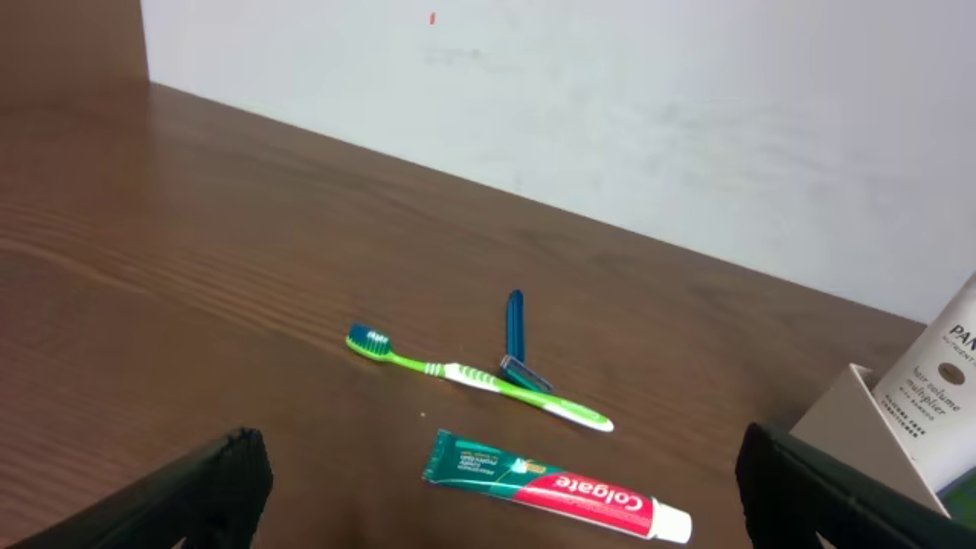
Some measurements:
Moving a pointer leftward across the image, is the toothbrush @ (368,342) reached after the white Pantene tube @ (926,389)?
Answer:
yes
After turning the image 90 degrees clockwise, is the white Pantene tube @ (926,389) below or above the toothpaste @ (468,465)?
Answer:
below
